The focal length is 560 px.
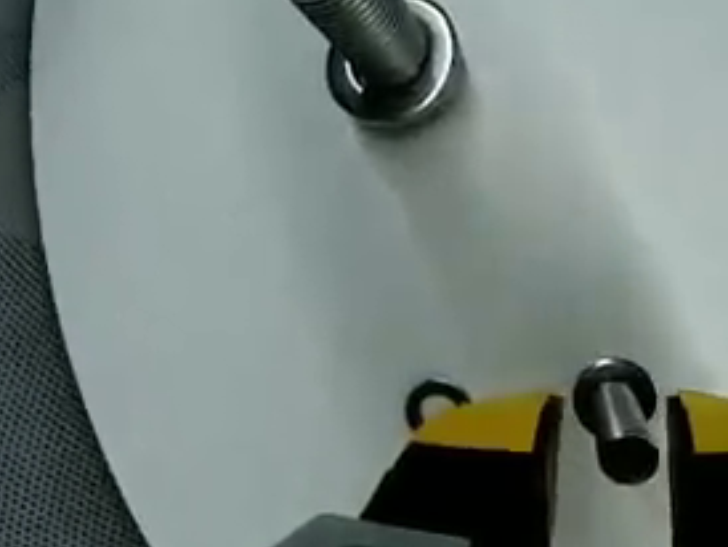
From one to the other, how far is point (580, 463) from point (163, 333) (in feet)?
0.448

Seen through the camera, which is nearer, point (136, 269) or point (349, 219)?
point (349, 219)

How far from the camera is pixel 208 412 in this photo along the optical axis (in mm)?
179

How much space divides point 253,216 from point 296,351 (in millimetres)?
42

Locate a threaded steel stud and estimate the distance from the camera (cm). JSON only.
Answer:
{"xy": [362, 17], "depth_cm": 10.6}

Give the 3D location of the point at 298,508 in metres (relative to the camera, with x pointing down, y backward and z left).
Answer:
(0.073, -0.166, 0.026)

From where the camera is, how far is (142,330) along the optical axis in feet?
0.625

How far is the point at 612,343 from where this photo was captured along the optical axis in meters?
0.132

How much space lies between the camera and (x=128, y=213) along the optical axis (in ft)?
0.640

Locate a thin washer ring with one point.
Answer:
(434, 402)

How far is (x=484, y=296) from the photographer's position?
145 mm

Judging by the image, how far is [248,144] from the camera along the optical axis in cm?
17.5

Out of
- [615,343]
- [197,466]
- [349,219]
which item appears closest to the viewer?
[615,343]

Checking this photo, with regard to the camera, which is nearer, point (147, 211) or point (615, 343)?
point (615, 343)

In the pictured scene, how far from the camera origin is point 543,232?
0.140 metres

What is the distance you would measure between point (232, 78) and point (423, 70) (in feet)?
0.249

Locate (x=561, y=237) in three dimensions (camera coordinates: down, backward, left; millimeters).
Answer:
(-9, -138, -51)

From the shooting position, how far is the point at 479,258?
14.6 centimetres

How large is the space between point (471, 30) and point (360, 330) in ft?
0.299
